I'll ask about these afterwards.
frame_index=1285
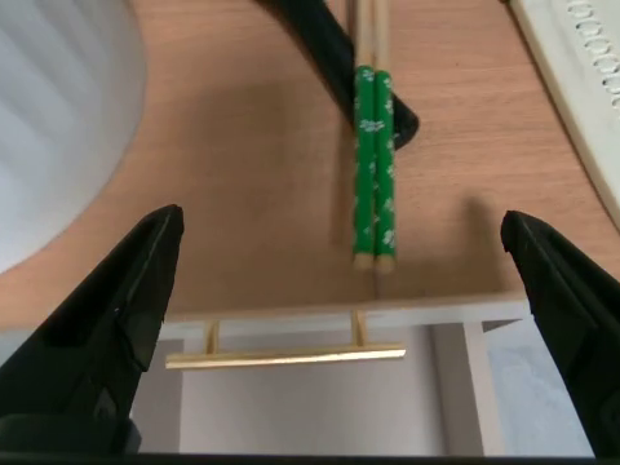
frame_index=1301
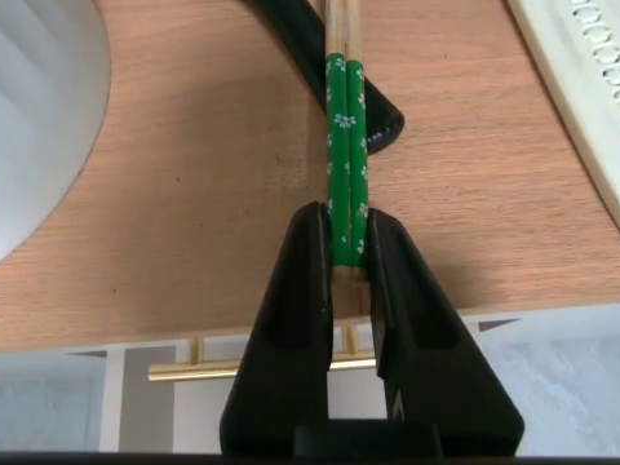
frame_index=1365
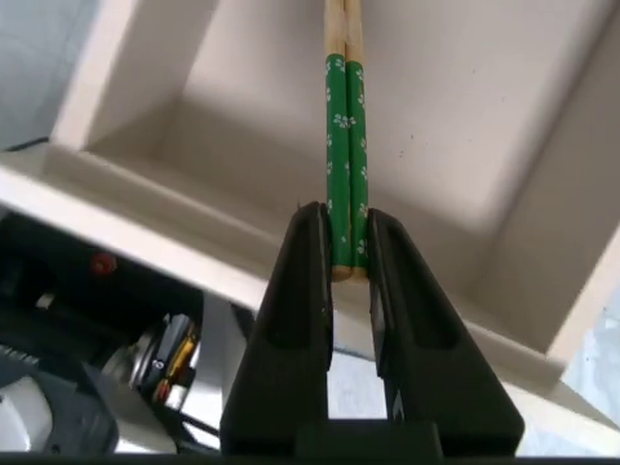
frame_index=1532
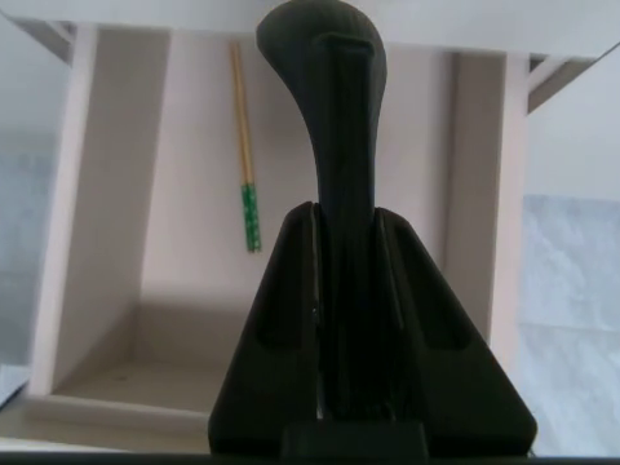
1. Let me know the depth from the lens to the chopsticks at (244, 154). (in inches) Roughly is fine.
19 inches
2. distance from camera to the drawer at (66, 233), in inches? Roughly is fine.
13 inches
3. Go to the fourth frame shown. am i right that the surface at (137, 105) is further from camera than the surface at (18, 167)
no
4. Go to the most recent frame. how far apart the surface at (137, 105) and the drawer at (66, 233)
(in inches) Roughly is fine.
6 inches
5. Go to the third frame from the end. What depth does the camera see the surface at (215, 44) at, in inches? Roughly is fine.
7 inches
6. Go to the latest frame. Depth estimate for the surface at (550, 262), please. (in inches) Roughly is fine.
31 inches
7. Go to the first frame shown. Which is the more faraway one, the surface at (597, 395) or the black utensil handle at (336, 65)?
the black utensil handle at (336, 65)
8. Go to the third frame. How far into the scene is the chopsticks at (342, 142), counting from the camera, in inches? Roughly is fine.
6 inches
